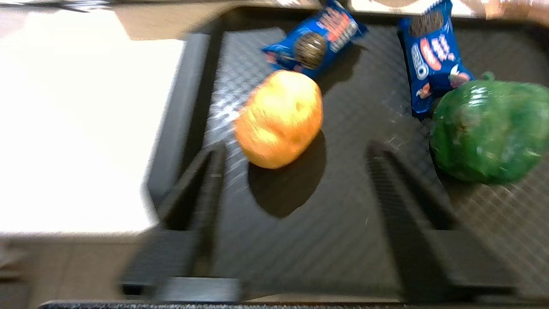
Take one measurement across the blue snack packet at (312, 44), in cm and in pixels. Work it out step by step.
Real span ≈ 9.0 cm
Endpoints: (279, 69), (351, 16)
Span in the image = √((351 - 279)² + (69 - 16)²) = 89 px
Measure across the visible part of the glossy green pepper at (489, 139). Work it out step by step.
Real span ≈ 7.8 cm
Endpoints: (485, 183), (496, 81)
Span in the image = √((496 - 485)² + (183 - 81)²) = 103 px
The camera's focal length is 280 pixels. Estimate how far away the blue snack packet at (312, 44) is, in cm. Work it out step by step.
Distance = focal length × real span / span in the image = 280 × 9.0 / 89 = 28.3 cm
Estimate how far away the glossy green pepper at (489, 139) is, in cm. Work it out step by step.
Distance = focal length × real span / span in the image = 280 × 7.8 / 103 = 21.2 cm
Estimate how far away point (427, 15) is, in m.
0.27
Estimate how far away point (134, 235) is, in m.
0.24
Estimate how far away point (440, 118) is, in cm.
23.5
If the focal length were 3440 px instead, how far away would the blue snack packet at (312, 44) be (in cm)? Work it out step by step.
Distance = focal length × real span / span in the image = 3440 × 9.0 / 89 = 347.9 cm
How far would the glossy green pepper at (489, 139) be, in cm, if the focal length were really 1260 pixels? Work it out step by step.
Distance = focal length × real span / span in the image = 1260 × 7.8 / 103 = 95.4 cm
